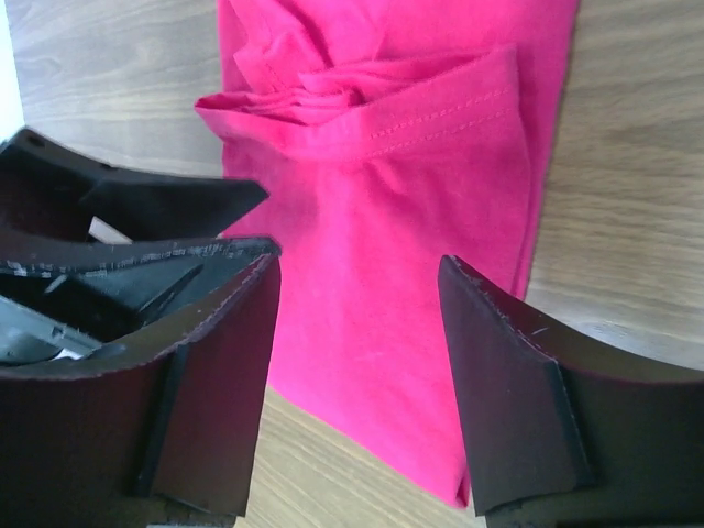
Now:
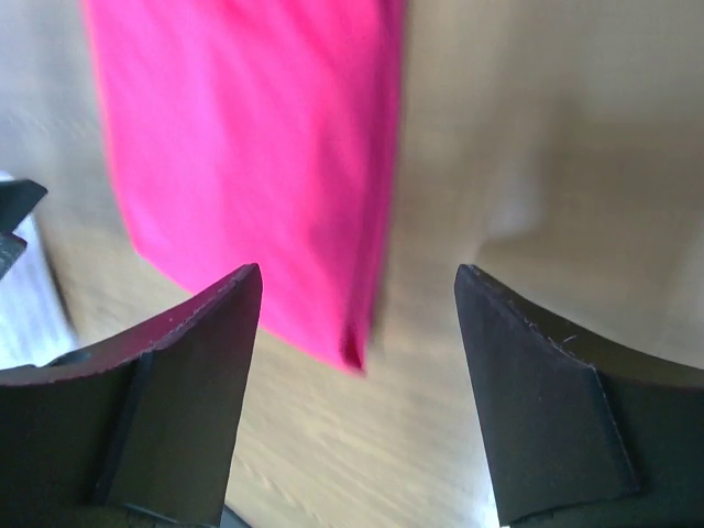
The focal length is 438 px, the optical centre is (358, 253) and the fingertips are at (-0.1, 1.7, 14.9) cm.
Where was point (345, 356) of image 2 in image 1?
[456, 496]
